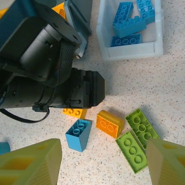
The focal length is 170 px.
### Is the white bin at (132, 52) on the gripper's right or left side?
Right.

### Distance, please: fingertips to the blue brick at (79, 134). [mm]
239 millimetres.

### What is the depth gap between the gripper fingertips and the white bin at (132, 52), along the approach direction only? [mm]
251 millimetres.

